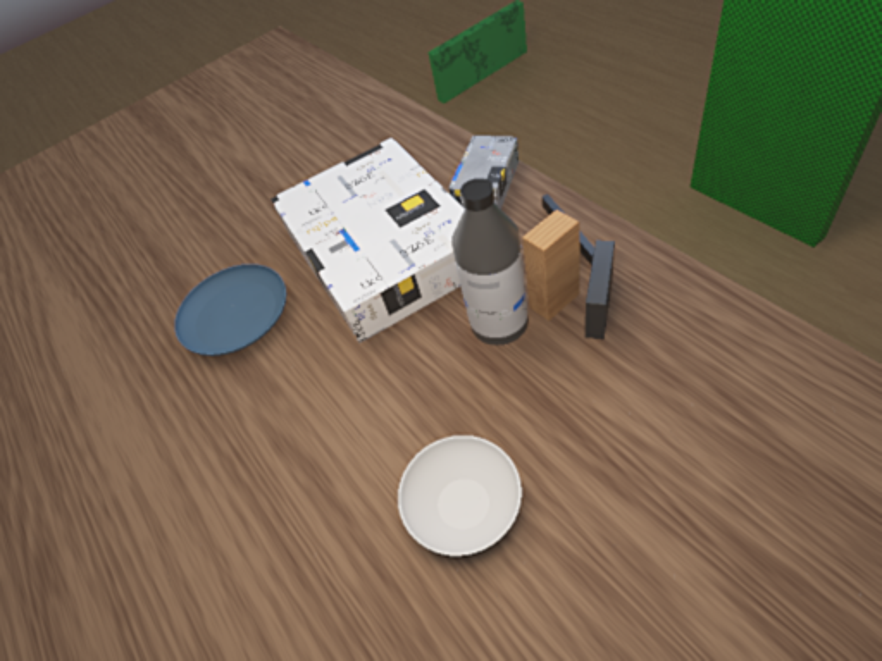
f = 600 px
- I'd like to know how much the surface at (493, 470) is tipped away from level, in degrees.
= 39
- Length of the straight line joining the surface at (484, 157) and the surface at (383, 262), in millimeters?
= 228
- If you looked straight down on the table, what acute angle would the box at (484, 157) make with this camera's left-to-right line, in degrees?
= 72
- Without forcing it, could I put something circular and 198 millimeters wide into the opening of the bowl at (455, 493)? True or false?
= false
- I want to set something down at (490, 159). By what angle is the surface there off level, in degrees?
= 0
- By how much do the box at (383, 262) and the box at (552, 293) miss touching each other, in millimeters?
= 78
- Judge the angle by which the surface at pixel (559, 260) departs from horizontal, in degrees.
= 90
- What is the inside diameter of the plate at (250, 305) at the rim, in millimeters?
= 142
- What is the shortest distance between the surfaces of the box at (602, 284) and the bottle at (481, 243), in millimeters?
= 64
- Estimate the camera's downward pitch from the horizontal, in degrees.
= 51
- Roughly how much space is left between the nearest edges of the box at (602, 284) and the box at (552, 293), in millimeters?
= 14
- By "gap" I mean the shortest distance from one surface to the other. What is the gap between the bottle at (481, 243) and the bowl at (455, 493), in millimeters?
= 128
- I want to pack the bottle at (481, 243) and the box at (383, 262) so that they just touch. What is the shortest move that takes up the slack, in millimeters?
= 42
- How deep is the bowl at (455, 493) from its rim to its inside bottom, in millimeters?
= 28
